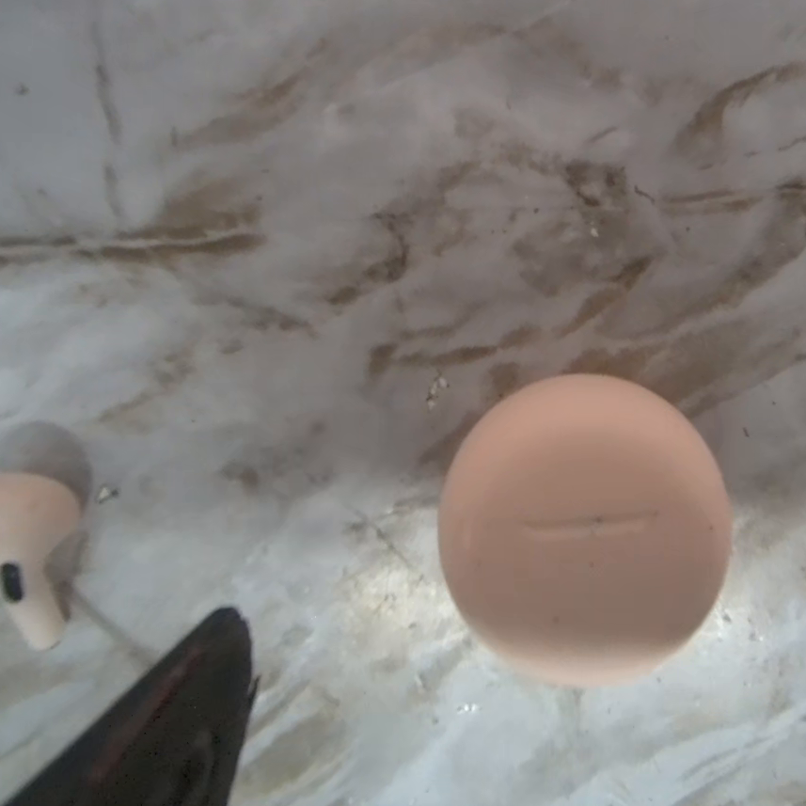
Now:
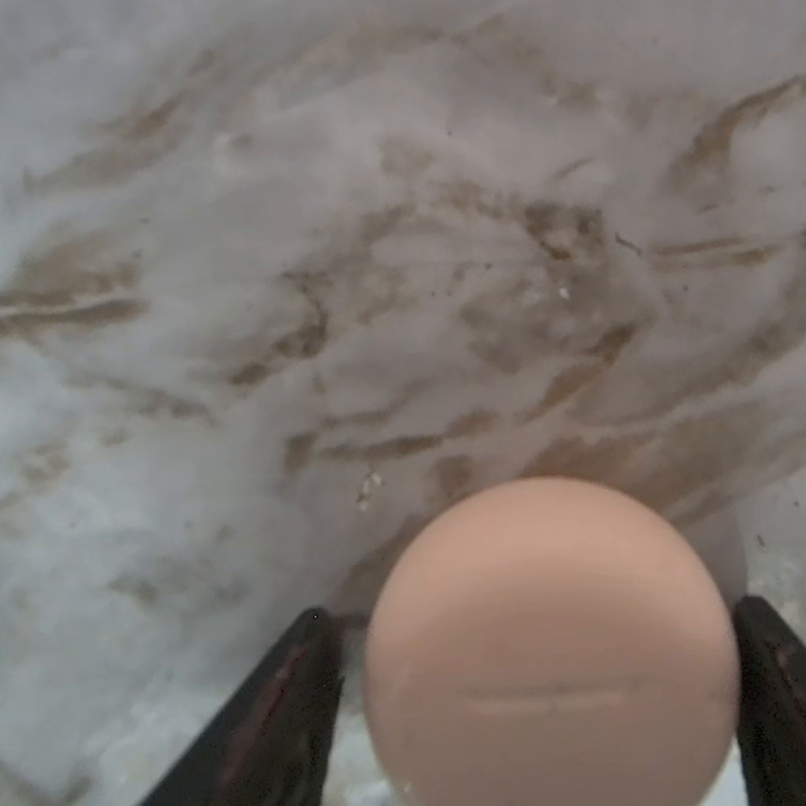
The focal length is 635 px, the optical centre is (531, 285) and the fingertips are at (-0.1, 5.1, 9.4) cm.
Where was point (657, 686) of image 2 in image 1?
[671, 516]
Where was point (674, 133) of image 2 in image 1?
[680, 108]
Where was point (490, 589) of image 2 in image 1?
[544, 446]
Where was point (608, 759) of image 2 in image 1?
[633, 577]
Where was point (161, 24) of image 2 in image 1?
[287, 18]
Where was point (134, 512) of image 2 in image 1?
[244, 409]
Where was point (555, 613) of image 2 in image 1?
[593, 463]
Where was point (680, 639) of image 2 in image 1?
[689, 483]
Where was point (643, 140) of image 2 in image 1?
[657, 114]
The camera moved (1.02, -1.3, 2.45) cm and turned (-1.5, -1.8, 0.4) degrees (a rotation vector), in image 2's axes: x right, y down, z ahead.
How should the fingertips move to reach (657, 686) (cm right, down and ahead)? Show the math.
Match in image 1: (671, 516)
Lens distortion: small
Corrected for the turn = (671, 516) rotated by (1.5, 1.8, -0.4) degrees = (692, 498)
Disparity in y = 498 − 686 = -188 px
Pixels from centre = 498 − 285 = 213 px
Depth = (focal length × move down − pixels from centre × move ahead) / disparity = (635 × (-1.3) − 213 × 2.45) / (-188) = (-825.5 − 521.85) / (-188) = -1347.35 / (-188) = 7.2 cm
Right of the camera ≈ 1.4 cm
Down from the camera ≈ 4.2 cm
Offset = (right, down, depth) − fingertips = (1.4, 4.2, 7.2) − (-0.1, 5.1, 9.4) = (1.5, -0.9, -2.2) cm
If I closed now, would that point be between the fingertips? maybe
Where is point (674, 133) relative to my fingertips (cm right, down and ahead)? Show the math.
Match in image 1: (680, 108)
Lens distortion: small, but non-square pixels can throw off triangulation
Estimated depth ≈ 8.5 cm
Right of the camera = (x − centre x) × depth / focal length = (674 − 531) × 8.5 / 635 = 1.9 cm
Down from the camera = (y − centre y) × depth / focal length = (133 − 285) × 8.5 / 635 = -2.0 cm
Offset = (right, down, depth) − fingertips = (1.9, -2.0, 8.5) − (-0.1, 5.1, 9.4) = (2.0, -7.1, -0.9) cm
If I closed now, would that point be between the fingertips? no
